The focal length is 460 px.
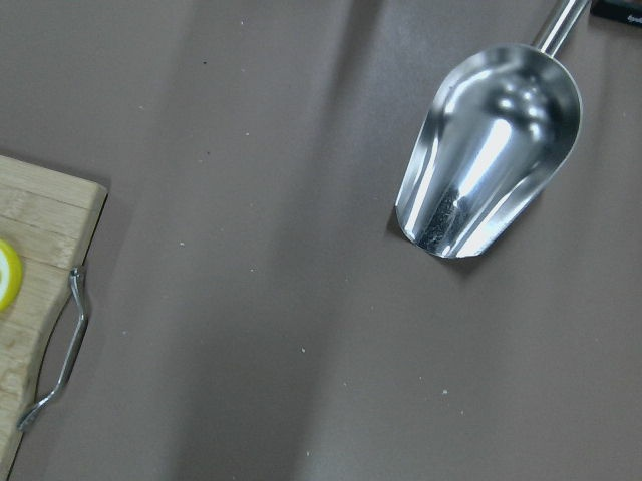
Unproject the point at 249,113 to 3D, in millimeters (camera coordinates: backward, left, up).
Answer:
(-358, 56, 97)

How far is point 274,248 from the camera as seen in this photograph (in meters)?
0.343

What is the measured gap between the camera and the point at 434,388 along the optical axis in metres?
0.326

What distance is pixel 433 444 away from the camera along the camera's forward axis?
0.320m

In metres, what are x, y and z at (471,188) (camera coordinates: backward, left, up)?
(-0.323, -0.104, 0.035)

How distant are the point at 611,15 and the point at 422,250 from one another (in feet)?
0.781

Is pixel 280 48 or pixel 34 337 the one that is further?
pixel 280 48

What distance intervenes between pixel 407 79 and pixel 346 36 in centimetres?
6.0

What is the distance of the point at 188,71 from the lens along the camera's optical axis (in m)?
0.364

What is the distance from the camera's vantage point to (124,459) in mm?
323

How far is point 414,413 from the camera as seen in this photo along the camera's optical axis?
324 millimetres

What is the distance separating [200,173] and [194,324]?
11.2 centimetres

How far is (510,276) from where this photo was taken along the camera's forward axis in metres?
0.336

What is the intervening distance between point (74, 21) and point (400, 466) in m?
0.421

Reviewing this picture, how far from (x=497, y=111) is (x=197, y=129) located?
221 mm

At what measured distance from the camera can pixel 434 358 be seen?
1.079ft

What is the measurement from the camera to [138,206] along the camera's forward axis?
0.349 m

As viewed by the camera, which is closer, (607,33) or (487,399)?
(487,399)

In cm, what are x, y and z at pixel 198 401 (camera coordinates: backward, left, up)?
(-32.8, 8.8, -11.5)

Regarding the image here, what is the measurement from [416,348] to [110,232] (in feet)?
0.789
